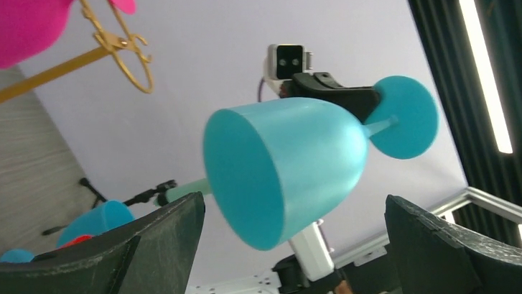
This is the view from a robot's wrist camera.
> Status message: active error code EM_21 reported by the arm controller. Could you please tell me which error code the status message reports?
The reported error code is EM_21.
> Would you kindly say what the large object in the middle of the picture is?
A light blue stemmed cup
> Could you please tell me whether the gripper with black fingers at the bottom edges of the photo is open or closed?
It is open
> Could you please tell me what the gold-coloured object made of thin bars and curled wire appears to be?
A metal rack or holder
